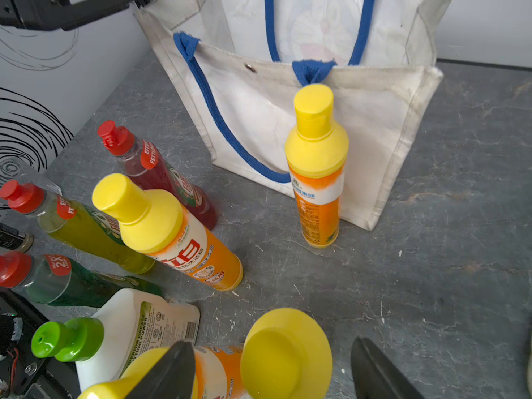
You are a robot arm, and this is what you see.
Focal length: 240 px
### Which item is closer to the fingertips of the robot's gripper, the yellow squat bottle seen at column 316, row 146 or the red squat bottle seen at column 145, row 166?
yellow squat bottle

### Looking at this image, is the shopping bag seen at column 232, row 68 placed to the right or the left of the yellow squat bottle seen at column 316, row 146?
left

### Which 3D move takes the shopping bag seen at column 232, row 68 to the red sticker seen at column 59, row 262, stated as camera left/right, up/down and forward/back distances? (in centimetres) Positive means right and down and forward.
(-18.3, 18.8, 0.3)

